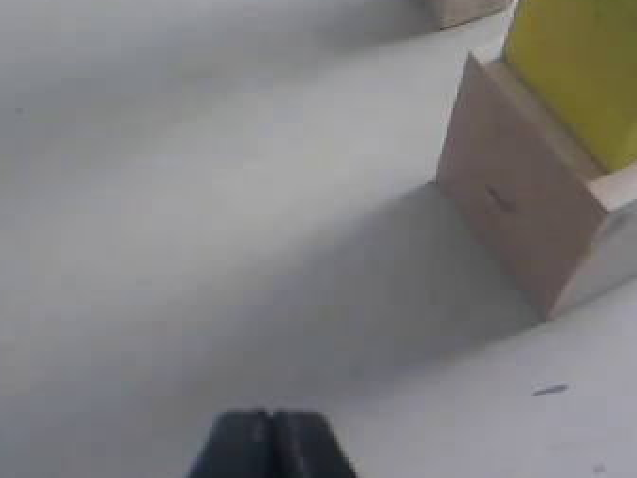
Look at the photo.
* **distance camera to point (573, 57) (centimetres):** 30.4
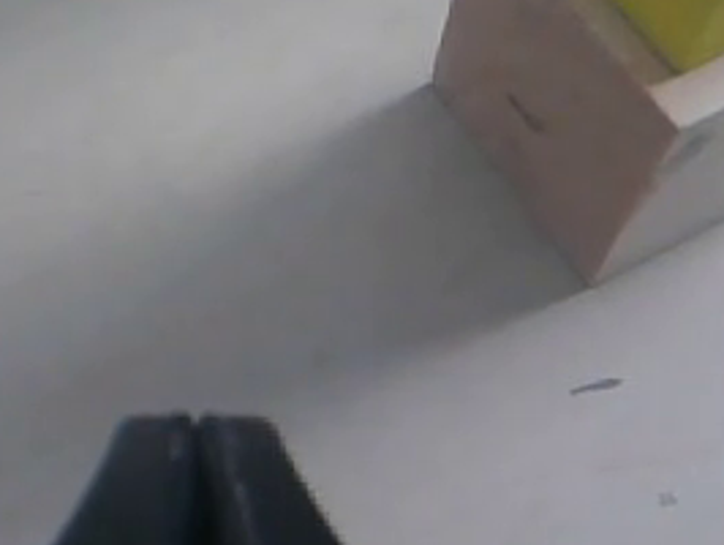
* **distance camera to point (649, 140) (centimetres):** 32.4
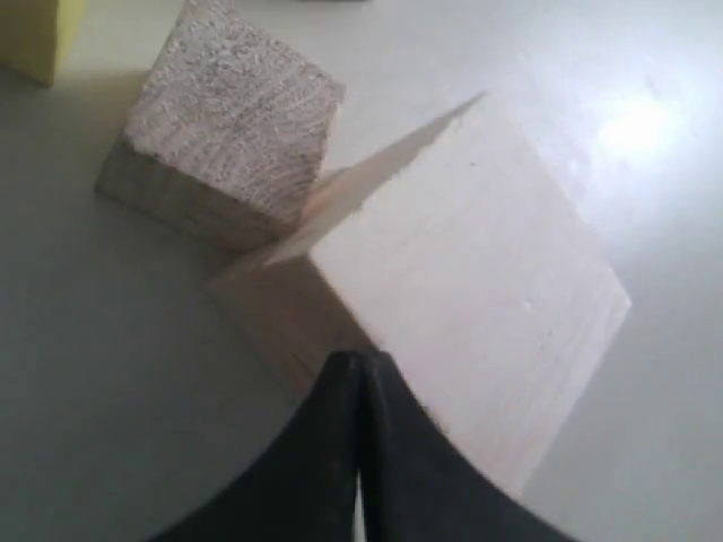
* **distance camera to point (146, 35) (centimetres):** 18.5
